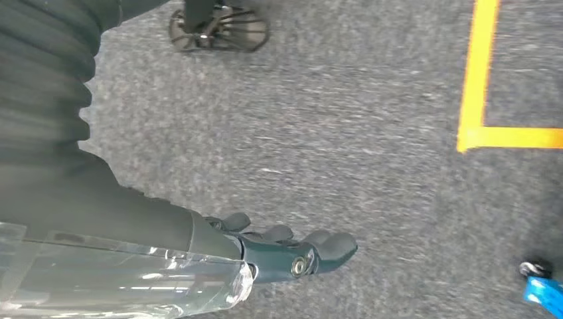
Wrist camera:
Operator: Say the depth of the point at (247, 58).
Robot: 52.7 cm
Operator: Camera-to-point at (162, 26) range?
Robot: 55.2 cm
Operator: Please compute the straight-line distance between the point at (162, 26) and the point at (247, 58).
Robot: 18.5 cm
